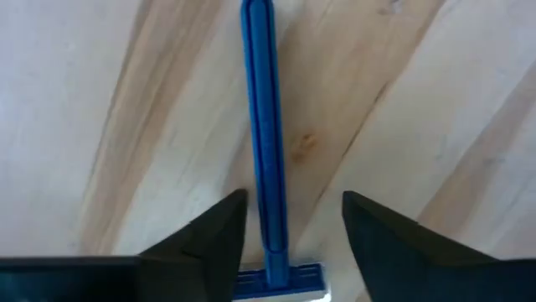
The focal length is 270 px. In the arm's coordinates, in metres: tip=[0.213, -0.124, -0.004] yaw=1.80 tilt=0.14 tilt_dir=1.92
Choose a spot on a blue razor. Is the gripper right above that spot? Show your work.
Blue razor: pixel (264, 151)
Going straight down, the gripper lands at: (295, 201)
Error right in the picture ≈ -0.014 m
Error up in the picture ≈ 0.025 m
Picture right, in the arm's axes = (cos(yaw), sin(yaw)) = (cos(1.80), sin(1.80)) = (-0.227, 0.974)
Picture up, in the arm's axes = (-sin(yaw), cos(yaw)) = (-0.974, -0.227)
Move = error right × picture right + error up × picture up = -0.014 × (-0.227, 0.974) + 0.025 × (-0.974, -0.227) = (-0.021, -0.019) m
Goal = tip + move = (0.213, -0.124) + (-0.021, -0.019) = (0.192, -0.143) m
Distance to move = √((-0.021)² + (-0.019)²) = 0.028 m
Lined up (within 0.02 m)? 0.028 ≥ 0.02, so no
